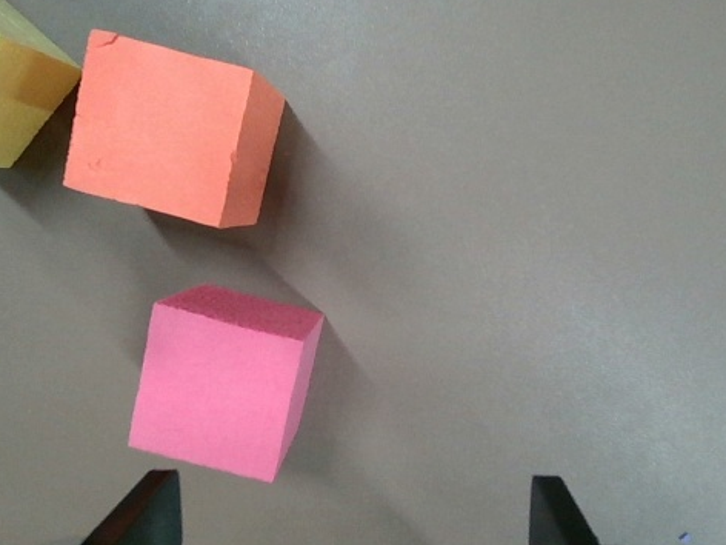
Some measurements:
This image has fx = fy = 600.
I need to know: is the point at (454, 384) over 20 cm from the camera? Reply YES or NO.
YES.

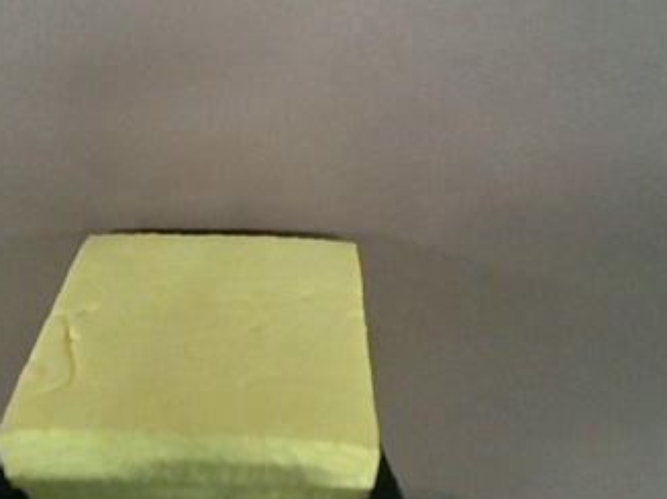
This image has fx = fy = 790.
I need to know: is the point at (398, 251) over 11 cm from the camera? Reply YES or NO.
YES.

